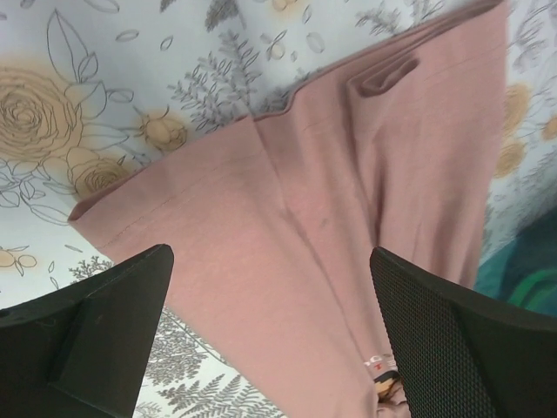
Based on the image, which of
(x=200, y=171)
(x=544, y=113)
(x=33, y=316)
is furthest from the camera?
(x=544, y=113)

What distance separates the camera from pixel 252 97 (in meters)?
0.165

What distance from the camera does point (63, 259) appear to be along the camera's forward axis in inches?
7.15

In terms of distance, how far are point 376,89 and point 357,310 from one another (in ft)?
0.629

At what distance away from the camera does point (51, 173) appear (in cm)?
15.6

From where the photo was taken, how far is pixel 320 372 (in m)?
0.330

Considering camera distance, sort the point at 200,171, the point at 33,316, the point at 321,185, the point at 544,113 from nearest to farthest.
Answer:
the point at 33,316, the point at 200,171, the point at 321,185, the point at 544,113

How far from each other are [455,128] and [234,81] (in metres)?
0.140

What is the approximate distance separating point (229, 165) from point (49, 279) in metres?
0.119

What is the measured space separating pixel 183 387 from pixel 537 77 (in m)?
0.337

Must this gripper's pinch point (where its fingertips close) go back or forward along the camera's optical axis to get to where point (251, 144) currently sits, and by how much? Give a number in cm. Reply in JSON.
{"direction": "forward", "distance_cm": 2.0}

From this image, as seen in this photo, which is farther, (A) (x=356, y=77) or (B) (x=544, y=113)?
(B) (x=544, y=113)

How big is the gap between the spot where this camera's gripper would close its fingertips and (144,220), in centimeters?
5.9

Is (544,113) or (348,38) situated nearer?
(348,38)

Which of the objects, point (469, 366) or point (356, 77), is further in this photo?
point (356, 77)

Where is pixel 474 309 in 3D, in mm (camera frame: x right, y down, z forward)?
(48, 23, 79)

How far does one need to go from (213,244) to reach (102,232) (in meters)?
0.063

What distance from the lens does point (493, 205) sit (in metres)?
0.267

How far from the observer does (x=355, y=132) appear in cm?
18.2

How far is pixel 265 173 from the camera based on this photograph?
0.185 meters

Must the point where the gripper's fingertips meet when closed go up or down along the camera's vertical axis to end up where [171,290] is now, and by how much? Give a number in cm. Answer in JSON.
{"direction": "down", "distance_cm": 3.0}

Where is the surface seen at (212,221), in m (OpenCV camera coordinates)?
(-0.031, 0.005, 0.183)

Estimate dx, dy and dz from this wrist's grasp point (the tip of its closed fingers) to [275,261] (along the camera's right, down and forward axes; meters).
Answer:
(0.004, 0.015, 0.080)

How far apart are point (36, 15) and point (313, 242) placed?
0.182m

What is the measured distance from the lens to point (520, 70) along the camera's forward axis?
0.665 feet

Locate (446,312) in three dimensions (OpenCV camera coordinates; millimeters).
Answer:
(44, 25, 84)

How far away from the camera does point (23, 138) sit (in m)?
0.145
